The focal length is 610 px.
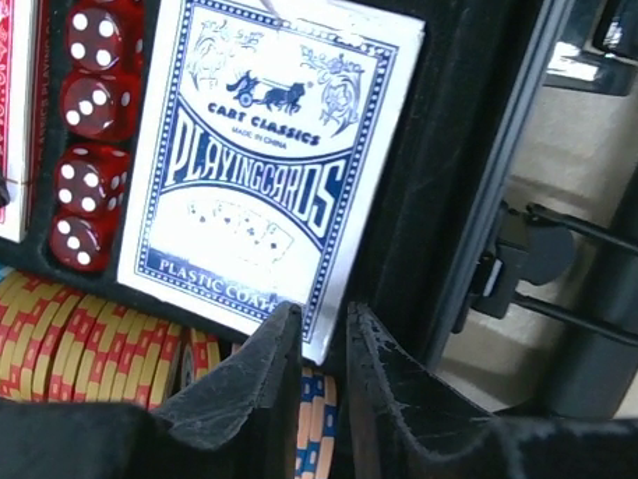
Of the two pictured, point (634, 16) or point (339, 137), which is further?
point (339, 137)

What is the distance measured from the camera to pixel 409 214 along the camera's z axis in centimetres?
13.8

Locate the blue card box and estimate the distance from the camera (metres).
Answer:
(265,137), 0.150 metres

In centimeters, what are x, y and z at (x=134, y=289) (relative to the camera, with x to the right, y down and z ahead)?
(-5.5, 1.5, 18.3)

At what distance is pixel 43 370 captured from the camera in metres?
0.17

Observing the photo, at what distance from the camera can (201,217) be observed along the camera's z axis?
0.16 m

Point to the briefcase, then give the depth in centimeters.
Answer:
(489, 108), 12.4 centimeters

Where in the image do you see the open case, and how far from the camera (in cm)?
(552, 39), 11.0 cm

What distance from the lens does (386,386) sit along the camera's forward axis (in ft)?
0.30

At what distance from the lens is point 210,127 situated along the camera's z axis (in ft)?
0.50

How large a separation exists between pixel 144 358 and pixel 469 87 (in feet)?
0.38

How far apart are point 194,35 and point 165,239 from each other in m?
0.06

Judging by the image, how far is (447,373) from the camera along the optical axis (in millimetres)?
196

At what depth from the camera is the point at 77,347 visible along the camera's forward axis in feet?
0.57

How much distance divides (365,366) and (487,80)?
0.07 meters

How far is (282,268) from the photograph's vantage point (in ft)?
0.54

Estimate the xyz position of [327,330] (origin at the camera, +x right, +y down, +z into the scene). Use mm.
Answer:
(2, 25, 167)

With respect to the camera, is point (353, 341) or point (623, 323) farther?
point (623, 323)

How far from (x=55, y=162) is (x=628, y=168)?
0.16 m

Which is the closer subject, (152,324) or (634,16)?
(634,16)
